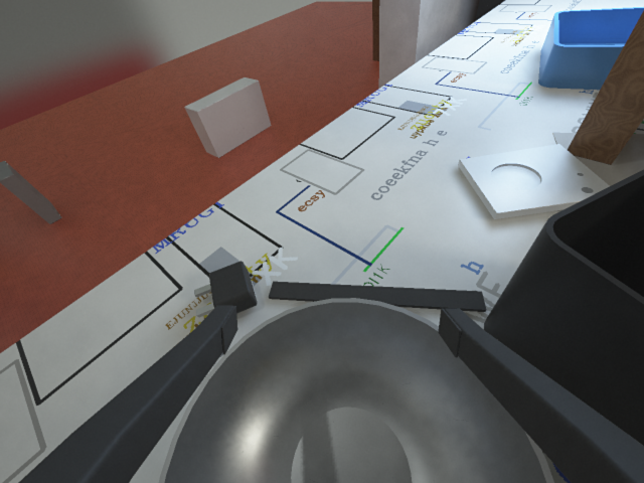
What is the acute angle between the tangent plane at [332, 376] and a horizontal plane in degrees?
35
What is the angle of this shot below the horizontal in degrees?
48
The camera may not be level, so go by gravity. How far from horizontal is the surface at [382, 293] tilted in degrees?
0
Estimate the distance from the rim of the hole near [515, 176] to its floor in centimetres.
0.3
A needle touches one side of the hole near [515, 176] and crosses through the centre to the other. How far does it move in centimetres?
4.8
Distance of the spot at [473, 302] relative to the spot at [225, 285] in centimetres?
20.6
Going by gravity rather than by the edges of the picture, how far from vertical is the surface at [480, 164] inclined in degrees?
90
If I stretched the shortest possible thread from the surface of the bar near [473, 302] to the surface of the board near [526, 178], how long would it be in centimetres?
9.0
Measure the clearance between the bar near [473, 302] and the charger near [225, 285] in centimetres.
1.1
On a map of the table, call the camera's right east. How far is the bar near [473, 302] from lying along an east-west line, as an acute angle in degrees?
8
